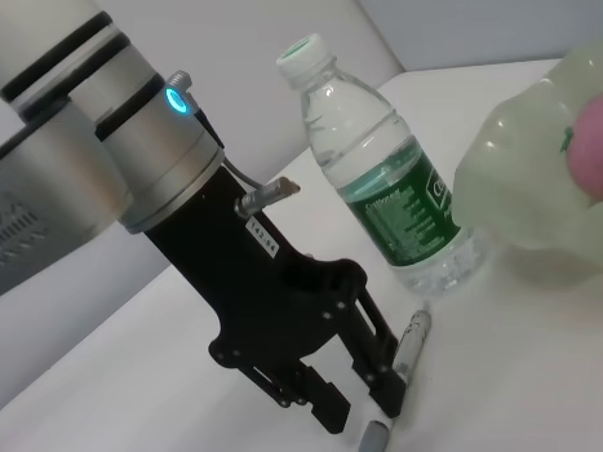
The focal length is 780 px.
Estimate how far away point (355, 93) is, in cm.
46.7
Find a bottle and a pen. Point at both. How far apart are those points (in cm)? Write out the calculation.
Bottle: at (382, 174), depth ~ 46.6 cm
Pen: at (407, 342), depth ~ 45.5 cm
Gap in the image plane ~ 9.8 cm
Depth gap = 46.6 - 45.5 = 1.1 cm
Straight-line distance = sqrt(gap in the image plane**2 + depth gap**2) = sqrt(9.8**2 + 1.1**2) = 9.9 cm
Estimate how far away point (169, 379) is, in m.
0.622
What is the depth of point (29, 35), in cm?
31.5
